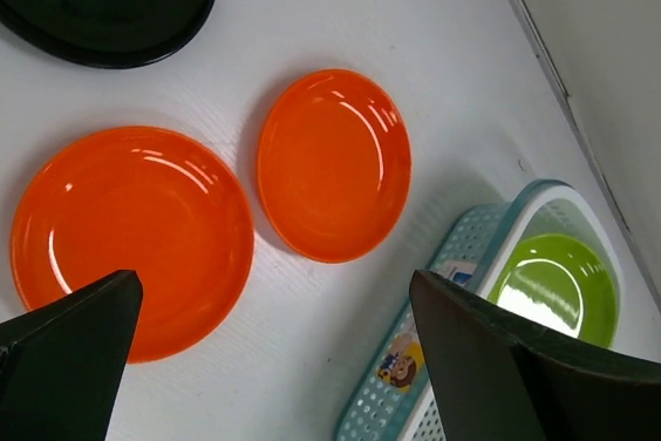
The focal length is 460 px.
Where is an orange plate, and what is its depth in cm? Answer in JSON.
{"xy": [133, 198], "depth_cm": 29.2}
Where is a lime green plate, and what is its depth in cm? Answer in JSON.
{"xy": [554, 282], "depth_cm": 47.1}
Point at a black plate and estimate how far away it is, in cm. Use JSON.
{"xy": [104, 5], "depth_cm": 26.9}
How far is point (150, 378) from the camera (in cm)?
31.7
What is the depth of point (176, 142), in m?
0.29
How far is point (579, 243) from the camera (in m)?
0.45
